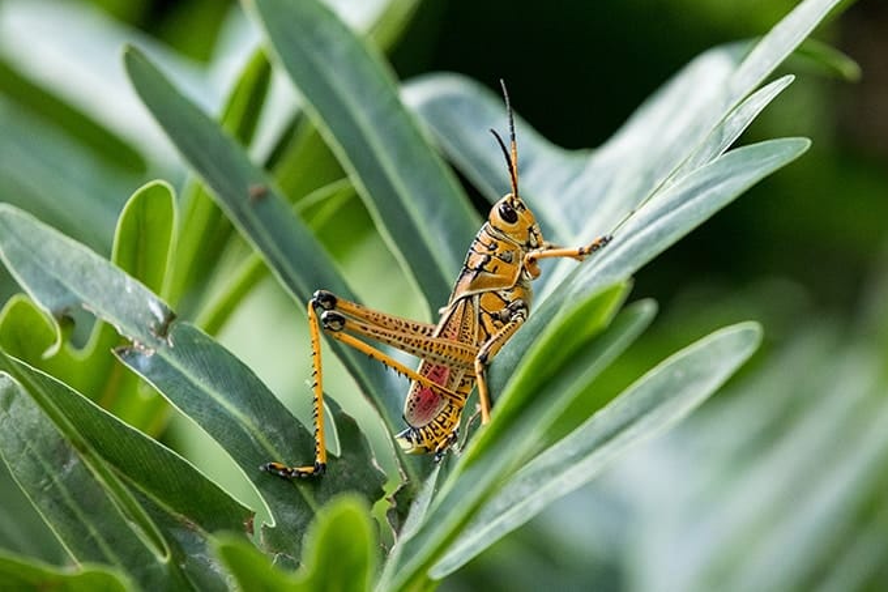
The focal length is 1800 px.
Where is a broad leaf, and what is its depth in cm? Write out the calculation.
Location: (257, 213)
Edges: (132, 49), (398, 413)
Span in pixels = √((398 − 132)² + (413 − 49)²) = 451 px
True span ≈ 7.8 cm
Distance = focal length × true span / span in pixels = 1800 × 7.8 / 451 = 31.1 cm
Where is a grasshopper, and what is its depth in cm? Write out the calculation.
Location: (455, 328)
Edges: (306, 477), (533, 218)
Span in pixels = √((533 − 306)² + (477 − 218)²) = 344 px
True span ≈ 6.3 cm
Distance = focal length × true span / span in pixels = 1800 × 6.3 / 344 = 33.0 cm
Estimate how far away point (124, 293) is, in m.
0.279
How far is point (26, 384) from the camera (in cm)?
25.2
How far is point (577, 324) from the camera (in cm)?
24.2
